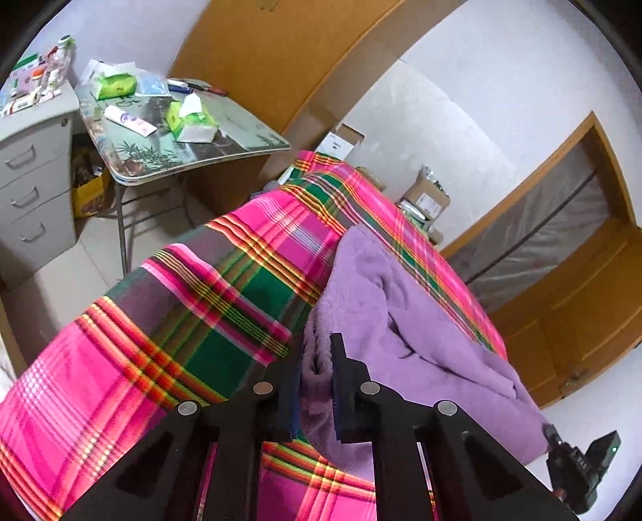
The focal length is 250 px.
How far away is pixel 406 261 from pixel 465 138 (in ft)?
3.589

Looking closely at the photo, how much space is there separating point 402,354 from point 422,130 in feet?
4.212

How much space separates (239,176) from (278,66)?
50.3 centimetres

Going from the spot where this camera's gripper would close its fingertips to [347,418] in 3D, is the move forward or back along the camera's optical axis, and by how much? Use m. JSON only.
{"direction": "back", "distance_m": 0.062}

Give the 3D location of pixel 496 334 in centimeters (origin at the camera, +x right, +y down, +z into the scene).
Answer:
(55.5, 18.5, 61.9)

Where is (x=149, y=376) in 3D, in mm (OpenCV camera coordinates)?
(-103, 61, 114)

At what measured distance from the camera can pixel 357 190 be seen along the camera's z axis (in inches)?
18.52

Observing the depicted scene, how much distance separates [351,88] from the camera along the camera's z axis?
892 mm

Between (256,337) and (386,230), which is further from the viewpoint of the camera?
(386,230)

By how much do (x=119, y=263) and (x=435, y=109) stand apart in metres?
1.628

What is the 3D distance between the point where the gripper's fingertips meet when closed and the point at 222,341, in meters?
0.075

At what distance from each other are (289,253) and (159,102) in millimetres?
678

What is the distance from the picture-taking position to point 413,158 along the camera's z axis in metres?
1.171

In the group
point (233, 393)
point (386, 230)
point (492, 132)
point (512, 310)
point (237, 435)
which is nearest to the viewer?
point (237, 435)

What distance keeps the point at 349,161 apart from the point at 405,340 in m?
1.285

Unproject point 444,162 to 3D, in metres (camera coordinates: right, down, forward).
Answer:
(0.674, -0.613, 1.115)

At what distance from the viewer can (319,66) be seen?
627mm

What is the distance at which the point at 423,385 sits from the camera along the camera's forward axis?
22.3 centimetres

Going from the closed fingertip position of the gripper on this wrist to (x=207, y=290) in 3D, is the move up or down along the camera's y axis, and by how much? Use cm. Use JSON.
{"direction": "up", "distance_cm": 2.3}

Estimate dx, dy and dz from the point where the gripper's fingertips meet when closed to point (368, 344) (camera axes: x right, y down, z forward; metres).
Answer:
(0.042, 0.024, 0.072)

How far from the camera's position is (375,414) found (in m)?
0.070

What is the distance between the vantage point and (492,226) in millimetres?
1383

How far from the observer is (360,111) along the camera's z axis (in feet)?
3.743

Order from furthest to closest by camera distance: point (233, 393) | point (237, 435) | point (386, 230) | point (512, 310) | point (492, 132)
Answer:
point (512, 310), point (492, 132), point (386, 230), point (233, 393), point (237, 435)

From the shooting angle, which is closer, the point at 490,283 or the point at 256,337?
the point at 256,337

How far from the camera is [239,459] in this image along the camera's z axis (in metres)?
0.047

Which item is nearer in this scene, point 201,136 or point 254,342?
point 254,342
